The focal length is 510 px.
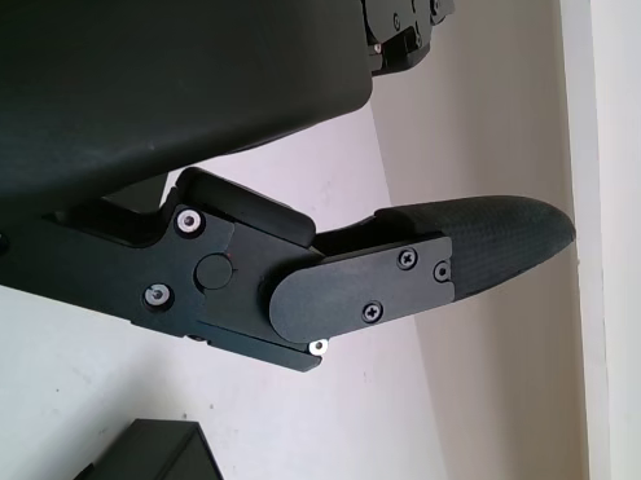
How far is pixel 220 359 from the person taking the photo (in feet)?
0.72

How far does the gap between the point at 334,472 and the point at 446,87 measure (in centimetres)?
26.7

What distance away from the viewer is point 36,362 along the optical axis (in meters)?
0.15

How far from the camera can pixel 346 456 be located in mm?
324

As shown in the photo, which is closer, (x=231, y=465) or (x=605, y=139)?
(x=231, y=465)

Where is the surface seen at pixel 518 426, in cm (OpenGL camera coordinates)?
(18.9, -17.7, -48.4)

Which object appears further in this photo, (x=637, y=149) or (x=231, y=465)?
(x=637, y=149)

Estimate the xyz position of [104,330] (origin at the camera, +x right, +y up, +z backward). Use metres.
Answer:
(-0.071, -0.030, -0.169)

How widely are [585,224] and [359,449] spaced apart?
213 millimetres

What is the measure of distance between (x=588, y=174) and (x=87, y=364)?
30.3cm

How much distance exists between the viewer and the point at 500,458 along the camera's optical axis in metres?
0.52

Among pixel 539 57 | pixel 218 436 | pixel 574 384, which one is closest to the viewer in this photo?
pixel 218 436

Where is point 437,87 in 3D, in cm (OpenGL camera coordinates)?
(8.4, 11.0, -36.1)

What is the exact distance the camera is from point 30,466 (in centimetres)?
14.7

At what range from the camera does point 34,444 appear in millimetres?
148

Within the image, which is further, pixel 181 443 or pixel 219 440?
pixel 219 440

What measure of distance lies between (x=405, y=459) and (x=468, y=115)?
0.28 m

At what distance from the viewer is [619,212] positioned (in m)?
0.36

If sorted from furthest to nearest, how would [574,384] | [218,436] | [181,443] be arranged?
[574,384]
[218,436]
[181,443]

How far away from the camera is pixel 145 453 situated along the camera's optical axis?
16.2cm

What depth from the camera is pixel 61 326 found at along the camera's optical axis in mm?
156

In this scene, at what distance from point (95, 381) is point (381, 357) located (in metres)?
0.25
